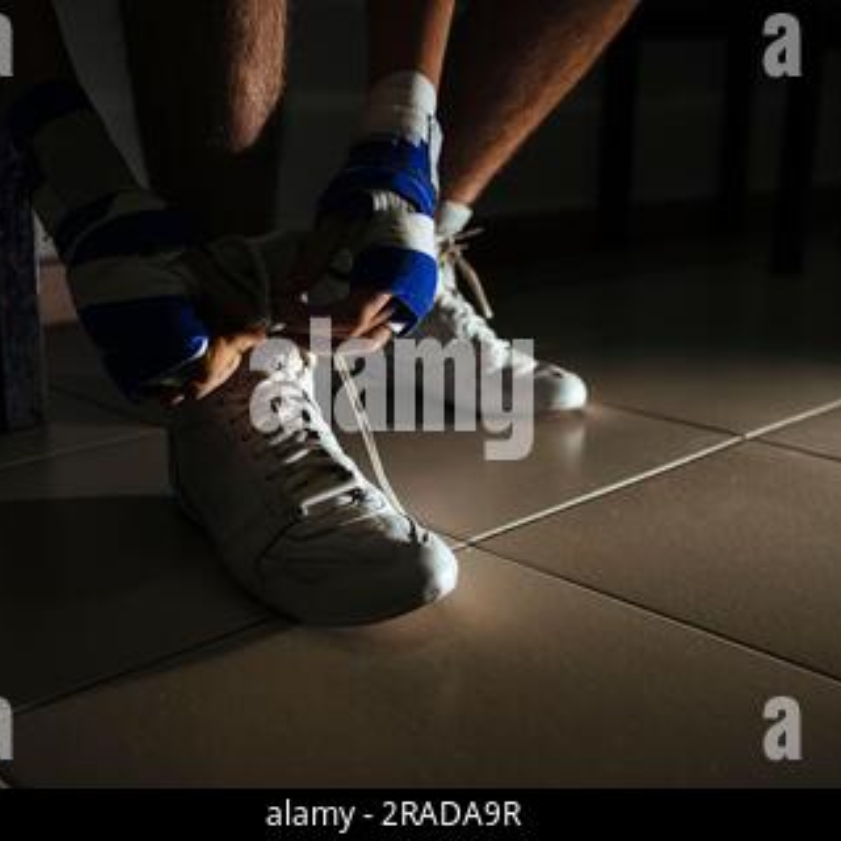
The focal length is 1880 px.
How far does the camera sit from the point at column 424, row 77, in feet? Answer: 4.1
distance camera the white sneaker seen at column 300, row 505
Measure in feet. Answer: 4.0
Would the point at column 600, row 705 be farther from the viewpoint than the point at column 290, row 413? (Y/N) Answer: N
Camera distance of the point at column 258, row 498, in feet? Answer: 4.0
